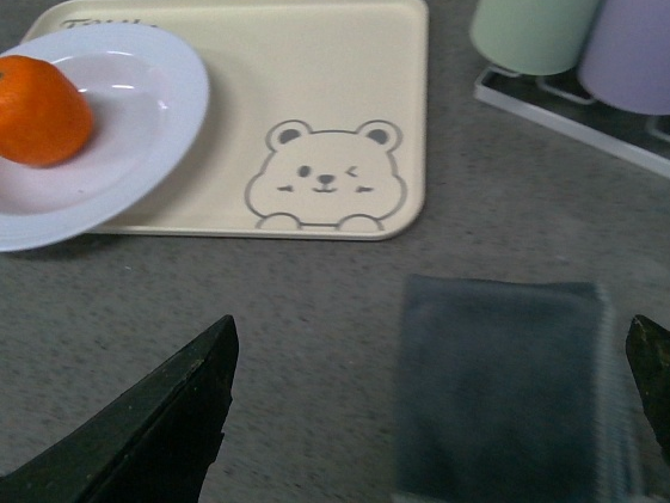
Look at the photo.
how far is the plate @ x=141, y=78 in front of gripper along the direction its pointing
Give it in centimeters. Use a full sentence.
Moving straight along its axis, the tool tip reaches the level of the plate @ x=141, y=78 after 34.6cm.

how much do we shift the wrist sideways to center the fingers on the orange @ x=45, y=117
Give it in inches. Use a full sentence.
For the fingers to line up with the orange @ x=45, y=117, the hand should shift 9.7in to the left.

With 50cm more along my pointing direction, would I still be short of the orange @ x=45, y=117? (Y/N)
N

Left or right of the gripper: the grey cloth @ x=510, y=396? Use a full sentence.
From the hand's current position, the grey cloth @ x=510, y=396 is to the right.

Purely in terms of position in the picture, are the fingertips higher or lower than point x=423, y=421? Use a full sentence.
In the picture, the fingertips appear higher than point x=423, y=421.

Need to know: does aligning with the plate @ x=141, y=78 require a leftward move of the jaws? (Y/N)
Y

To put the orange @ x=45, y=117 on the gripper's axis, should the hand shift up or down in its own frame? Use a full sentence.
To aim directly at the orange @ x=45, y=117, the end effector must shift, in its own frame, down.

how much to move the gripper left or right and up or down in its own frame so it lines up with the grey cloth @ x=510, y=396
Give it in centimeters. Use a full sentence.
To center the grey cloth @ x=510, y=396 on the tool axis, the gripper moves 6.0cm to the right and 13.7cm down.

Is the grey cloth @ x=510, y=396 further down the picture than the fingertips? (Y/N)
Y.

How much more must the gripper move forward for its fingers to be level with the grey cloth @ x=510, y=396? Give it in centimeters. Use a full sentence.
The along-axis distance from the fingertips to the grey cloth @ x=510, y=396 works out to 9.6cm.

